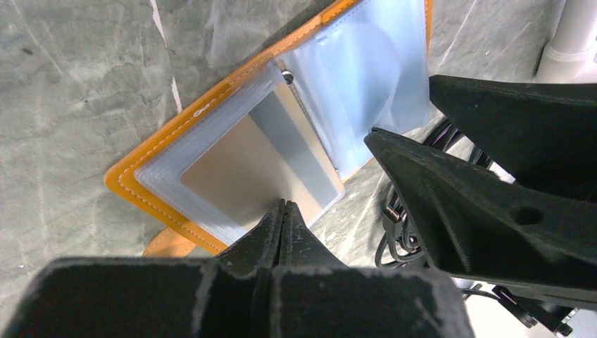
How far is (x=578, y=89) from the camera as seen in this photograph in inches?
5.18

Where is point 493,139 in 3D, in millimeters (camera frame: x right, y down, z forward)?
(107, -17, 165)

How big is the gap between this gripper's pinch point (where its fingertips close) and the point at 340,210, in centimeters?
7.8

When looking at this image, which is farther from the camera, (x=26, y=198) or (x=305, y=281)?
(x=26, y=198)

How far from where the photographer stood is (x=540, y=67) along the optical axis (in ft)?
0.872

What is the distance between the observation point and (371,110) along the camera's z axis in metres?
0.156

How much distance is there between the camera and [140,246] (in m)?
0.136

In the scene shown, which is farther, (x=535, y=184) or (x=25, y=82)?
(x=535, y=184)

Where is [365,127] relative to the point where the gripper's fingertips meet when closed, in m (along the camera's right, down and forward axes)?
(0.042, -0.040, 0.012)

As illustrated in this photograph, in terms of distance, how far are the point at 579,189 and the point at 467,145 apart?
0.479ft

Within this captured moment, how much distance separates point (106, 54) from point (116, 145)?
31 millimetres

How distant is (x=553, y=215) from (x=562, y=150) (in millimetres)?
69

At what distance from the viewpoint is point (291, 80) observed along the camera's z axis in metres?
0.124

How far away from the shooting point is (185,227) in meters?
0.136

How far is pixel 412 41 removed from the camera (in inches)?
5.56

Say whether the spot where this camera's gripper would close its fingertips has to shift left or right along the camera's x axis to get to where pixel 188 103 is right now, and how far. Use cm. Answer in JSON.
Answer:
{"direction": "left", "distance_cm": 3.5}

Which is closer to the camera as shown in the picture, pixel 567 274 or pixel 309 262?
pixel 309 262

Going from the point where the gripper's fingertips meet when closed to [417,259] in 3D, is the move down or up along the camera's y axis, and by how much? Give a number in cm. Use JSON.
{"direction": "down", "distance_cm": 7.2}

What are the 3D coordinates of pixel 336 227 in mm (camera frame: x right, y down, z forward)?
(29, 42, 227)

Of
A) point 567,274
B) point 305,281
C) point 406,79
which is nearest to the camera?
point 305,281

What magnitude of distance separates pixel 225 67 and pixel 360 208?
0.511 ft

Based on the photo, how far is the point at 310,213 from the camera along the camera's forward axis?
17.1 cm

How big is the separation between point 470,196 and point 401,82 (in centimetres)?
6.8

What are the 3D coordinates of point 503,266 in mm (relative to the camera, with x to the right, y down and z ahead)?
(83, 39, 121)

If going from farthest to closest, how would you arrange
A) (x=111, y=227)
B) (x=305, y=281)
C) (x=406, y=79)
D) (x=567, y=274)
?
(x=406, y=79), (x=111, y=227), (x=567, y=274), (x=305, y=281)

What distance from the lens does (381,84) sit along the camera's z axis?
0.149m

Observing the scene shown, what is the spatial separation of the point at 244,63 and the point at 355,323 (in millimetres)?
106
